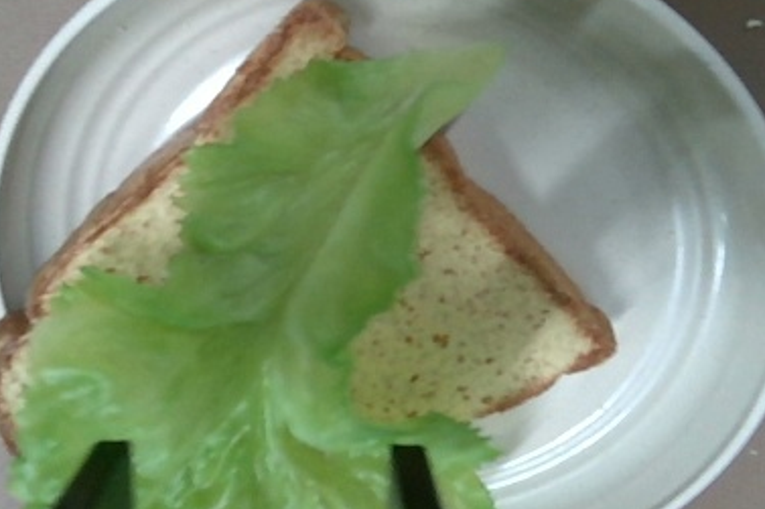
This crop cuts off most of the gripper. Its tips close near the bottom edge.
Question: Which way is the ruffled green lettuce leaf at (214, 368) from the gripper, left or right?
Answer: Left.

